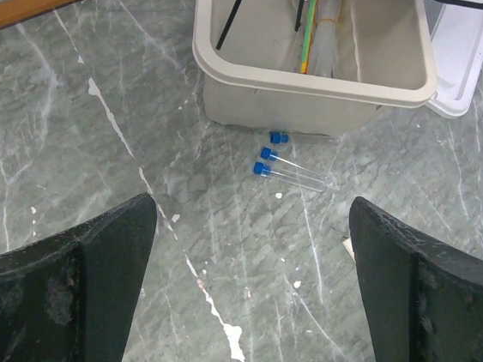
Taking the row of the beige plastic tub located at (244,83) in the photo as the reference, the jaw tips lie below it.
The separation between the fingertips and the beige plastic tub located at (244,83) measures 0.153 metres.
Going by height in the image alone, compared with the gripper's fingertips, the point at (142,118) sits higher.
